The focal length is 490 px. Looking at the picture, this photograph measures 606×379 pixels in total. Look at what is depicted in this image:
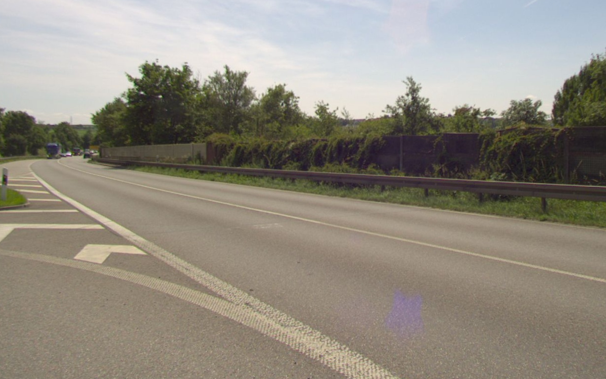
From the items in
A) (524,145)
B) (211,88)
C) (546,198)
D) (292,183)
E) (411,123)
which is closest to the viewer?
(546,198)

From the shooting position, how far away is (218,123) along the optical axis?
5002cm

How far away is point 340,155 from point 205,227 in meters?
10.2

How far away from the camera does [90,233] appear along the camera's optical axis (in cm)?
964

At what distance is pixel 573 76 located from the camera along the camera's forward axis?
3827 cm

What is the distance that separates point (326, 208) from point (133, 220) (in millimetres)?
4964

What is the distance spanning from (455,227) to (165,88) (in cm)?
4478

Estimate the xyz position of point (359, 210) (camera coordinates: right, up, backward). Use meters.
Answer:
(1.51, -0.52, -13.00)

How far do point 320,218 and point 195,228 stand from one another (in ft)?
9.39

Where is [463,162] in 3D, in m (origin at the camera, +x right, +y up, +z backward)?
(4.80, 0.79, -14.41)

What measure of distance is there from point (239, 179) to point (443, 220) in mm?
16166

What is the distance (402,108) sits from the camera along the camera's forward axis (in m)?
25.9

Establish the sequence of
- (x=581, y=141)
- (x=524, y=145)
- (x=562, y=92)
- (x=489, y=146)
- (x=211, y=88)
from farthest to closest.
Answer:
1. (x=211, y=88)
2. (x=562, y=92)
3. (x=489, y=146)
4. (x=524, y=145)
5. (x=581, y=141)

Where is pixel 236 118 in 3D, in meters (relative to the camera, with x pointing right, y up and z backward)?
(-6.28, 6.58, -47.45)

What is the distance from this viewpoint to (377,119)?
29.0 metres

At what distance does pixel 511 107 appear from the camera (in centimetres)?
4309

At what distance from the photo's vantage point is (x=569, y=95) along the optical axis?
123ft

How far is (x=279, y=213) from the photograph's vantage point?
1257cm

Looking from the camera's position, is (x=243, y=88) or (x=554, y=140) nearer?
(x=554, y=140)

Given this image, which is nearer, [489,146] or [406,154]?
[489,146]

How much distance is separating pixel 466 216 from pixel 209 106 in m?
48.7

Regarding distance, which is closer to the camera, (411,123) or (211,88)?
(411,123)

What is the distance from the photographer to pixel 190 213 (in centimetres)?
1268
